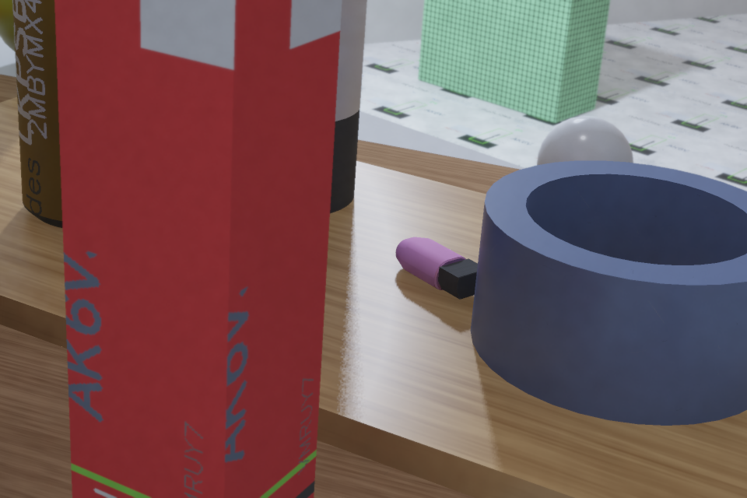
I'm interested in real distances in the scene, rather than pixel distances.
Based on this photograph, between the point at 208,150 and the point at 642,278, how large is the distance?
172 mm

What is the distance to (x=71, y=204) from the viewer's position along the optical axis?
275 millimetres

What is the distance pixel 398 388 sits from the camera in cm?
40.7

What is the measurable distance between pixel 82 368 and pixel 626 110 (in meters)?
3.012

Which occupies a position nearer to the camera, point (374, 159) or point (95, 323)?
point (95, 323)

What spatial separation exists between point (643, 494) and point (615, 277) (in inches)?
2.48

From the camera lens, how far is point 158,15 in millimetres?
246

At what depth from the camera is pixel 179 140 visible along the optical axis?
25.4 cm

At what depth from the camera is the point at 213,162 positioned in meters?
0.251

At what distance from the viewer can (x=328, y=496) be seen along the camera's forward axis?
372 mm

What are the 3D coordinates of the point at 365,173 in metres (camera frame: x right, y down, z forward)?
(-0.004, -0.034, 0.577)

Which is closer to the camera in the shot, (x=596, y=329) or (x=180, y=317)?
(x=180, y=317)

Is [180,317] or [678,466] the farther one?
[678,466]

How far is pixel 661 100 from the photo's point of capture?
3.296 metres

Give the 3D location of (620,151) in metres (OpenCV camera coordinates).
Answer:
(0.107, -0.042, 0.562)

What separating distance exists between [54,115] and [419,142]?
9.04 inches

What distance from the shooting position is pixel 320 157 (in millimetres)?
279
